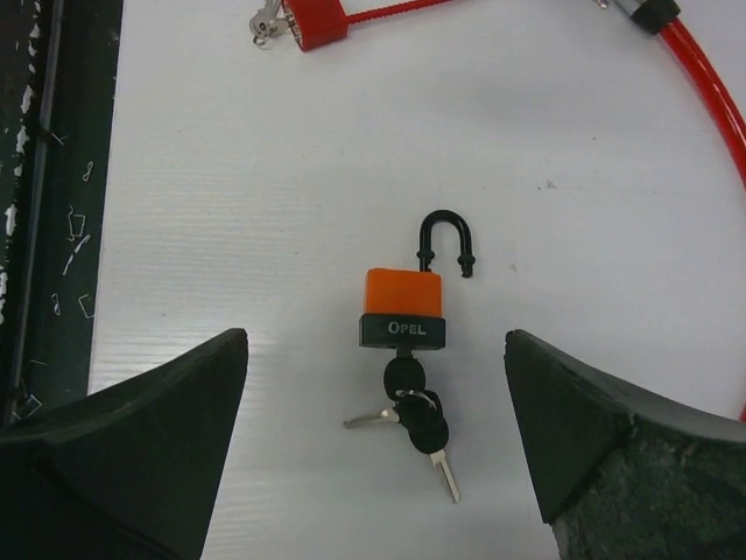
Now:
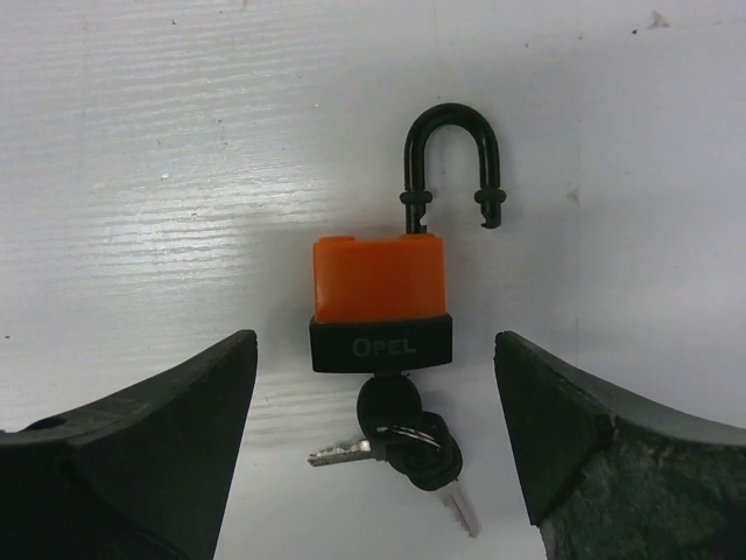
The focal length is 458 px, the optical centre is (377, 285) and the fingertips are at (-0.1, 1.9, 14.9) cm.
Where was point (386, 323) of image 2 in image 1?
[408, 315]
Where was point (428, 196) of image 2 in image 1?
[432, 254]
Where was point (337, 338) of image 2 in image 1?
[379, 321]
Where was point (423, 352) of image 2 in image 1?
[429, 336]
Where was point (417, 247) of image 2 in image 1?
[428, 277]
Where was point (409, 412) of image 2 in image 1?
[418, 384]
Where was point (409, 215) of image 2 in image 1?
[422, 262]
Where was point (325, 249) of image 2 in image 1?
[376, 271]
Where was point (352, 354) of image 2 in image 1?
[388, 331]
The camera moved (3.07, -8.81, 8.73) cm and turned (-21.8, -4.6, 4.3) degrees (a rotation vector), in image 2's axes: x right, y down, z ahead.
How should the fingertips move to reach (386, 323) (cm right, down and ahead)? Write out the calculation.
In image 1: (408, 315)
Lens distortion: small
Corrected for the turn = (408, 315) rotated by (21.8, 4.6, -4.3) degrees = (444, 131)
Disparity in y = 131 − 323 = -192 px
Pixels from centre = 131 − 285 = -154 px
Depth = (focal length × move down − pixels from centre × move ahead) / disparity = (458 × (-8.81) − (-154) × 8.73) / (-192) = (-4034.98 − (-1344.42)) / (-192) = -2690.56 / (-192) = 14.0 cm
Right of the camera = (x − centre x) × depth / focal length = (386 − 377) × 14.0 / 458 = 0.3 cm
Down from the camera = (y − centre y) × depth / focal length = (323 − 285) × 14.0 / 458 = 1.2 cm
Offset = (right, down, depth) − fingertips = (0.3, 1.2, 14.0) − (-0.1, 1.9, 14.9) = (0.4, -0.7, -0.9) cm
Would the fingertips close on that exact spot? maybe
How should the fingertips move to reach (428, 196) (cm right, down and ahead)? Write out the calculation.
In image 1: (432, 254)
Lens distortion: small
Corrected for the turn = (432, 254) rotated by (21.8, 4.6, -4.3) degrees = (468, 57)
Disparity in y = 57 − 196 = -139 px
Pixels from centre = 57 − 285 = -228 px
Depth = (focal length × move down − pixels from centre × move ahead) / disparity = (458 × (-8.81) − (-228) × 8.73) / (-139) = (-4034.98 − (-1990.44)) / (-139) = -2044.54 / (-139) = 14.7 cm
Right of the camera = (x − centre x) × depth / focal length = (428 − 377) × 14.7 / 458 = 1.6 cm
Down from the camera = (y − centre y) × depth / focal length = (196 − 285) × 14.7 / 458 = -2.9 cm
Offset = (right, down, depth) − fingertips = (1.6, -2.9, 14.7) − (-0.1, 1.9, 14.9) = (1.7, -4.8, -0.2) cm
Would the fingertips close on that exact spot? no
